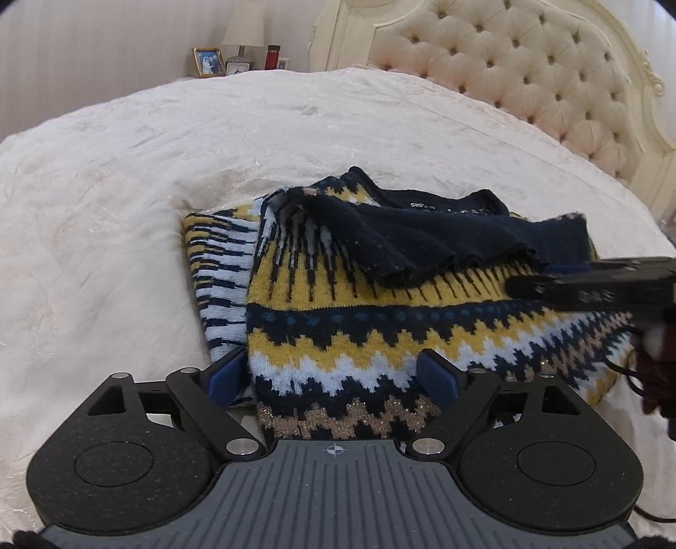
Prompt: Does the tufted cream headboard at (527, 76) fall at a range of less than 200 centimeters from the camera?
A: Yes
B: No
Response: A

Prompt: between the white quilted bedspread at (211, 148) and the lamp at (243, 25) which is further from camera
A: the lamp
B: the white quilted bedspread
Response: A

Prompt: the red bottle at (272, 57) further than 70 centimeters from cam
A: Yes
B: No
Response: A

Prompt: which is nearer, the knitted sweater at (338, 312) or point (138, 158)
A: the knitted sweater at (338, 312)
B: point (138, 158)
Response: A

